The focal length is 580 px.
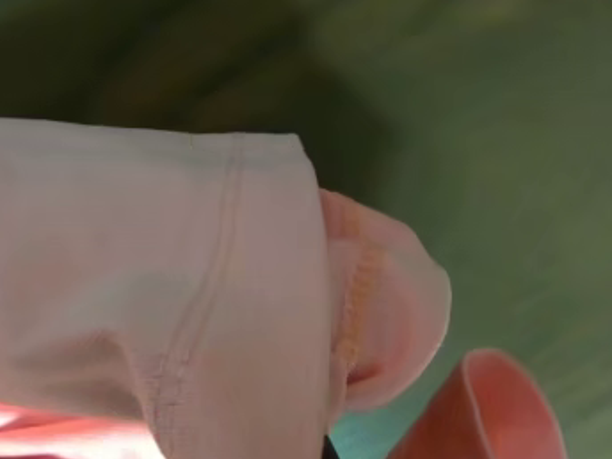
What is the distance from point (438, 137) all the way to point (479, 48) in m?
0.03

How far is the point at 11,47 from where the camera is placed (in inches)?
6.05

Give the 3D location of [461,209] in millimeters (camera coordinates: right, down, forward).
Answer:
(53, -7, 201)

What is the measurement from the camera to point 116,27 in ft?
0.52

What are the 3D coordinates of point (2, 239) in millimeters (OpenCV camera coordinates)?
(-74, 2, 135)

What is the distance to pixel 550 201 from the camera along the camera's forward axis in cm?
20.9

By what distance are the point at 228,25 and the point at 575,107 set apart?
12.1cm

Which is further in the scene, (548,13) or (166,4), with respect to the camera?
(548,13)

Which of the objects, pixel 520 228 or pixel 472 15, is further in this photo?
pixel 520 228

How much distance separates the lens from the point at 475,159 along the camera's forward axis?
0.648 feet

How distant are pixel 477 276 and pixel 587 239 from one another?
45 millimetres

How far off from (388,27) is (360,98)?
0.02 m

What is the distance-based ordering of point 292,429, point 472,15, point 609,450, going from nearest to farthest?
point 292,429, point 472,15, point 609,450

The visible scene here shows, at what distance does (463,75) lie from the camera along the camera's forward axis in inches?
7.48

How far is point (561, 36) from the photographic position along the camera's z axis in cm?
19.5

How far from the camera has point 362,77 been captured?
181 mm

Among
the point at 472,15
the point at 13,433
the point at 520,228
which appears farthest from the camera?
the point at 520,228

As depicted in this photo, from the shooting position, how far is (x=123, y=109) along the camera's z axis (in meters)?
0.17

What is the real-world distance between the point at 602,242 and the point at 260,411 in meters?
0.18

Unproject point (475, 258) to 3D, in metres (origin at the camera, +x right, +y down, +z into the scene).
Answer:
(0.059, 0.010, 0.207)

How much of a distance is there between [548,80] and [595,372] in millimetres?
115

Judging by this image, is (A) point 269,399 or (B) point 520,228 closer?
(A) point 269,399

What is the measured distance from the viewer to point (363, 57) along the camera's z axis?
18.0 centimetres
